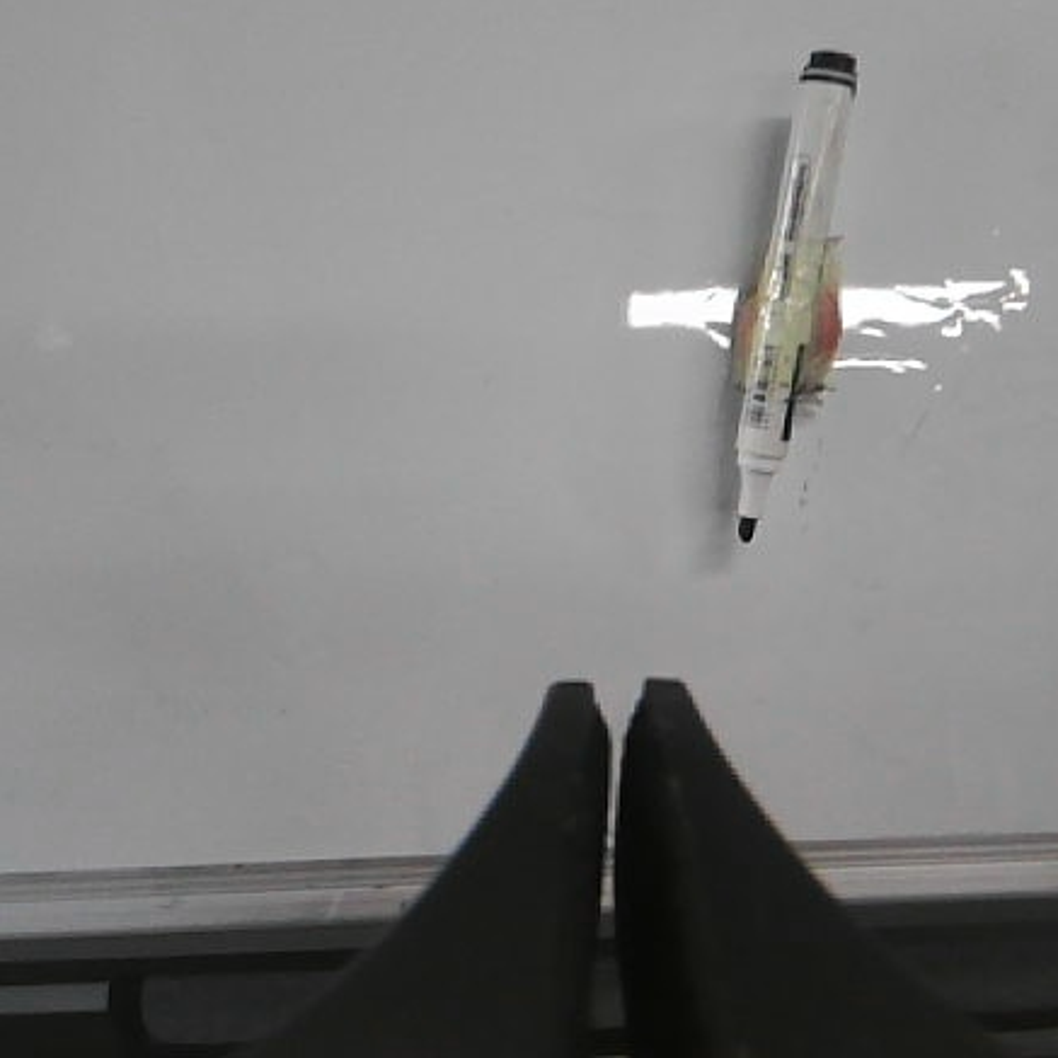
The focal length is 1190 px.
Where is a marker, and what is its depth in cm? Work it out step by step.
Position in the image: (805, 199)
Edges: (743, 541), (832, 53)
Span in the image = √((832 − 743)² + (541 − 53)²) = 496 px
Actual span ≈ 13.6 cm
Distance = focal length × actual span ÷ span in the image = 1190 × 13.6 ÷ 496 = 32.6 cm
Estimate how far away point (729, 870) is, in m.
0.080
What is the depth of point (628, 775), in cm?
10.0
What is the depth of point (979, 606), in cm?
35.7
